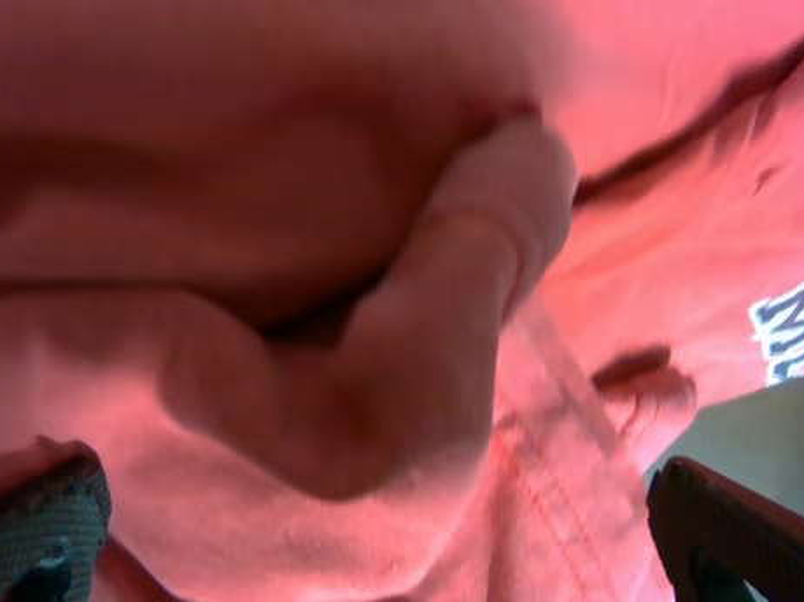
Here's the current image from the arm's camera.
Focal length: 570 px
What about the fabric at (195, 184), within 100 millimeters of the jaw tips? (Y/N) Y.
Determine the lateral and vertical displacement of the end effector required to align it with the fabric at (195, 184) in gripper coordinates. 32 millimeters left, 44 millimeters up.
